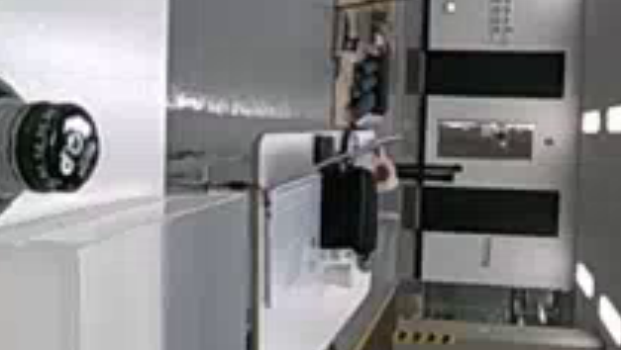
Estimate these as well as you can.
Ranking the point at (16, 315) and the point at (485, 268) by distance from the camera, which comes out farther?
point at (485, 268)

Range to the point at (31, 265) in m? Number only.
0.35

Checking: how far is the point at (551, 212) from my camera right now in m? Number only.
7.71

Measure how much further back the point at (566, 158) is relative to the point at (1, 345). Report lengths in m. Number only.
7.34

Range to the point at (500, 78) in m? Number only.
7.53

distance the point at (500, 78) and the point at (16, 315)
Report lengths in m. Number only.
7.69

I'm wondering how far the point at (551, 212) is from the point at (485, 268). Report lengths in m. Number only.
1.08

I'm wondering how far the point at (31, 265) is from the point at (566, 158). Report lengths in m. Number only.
8.08

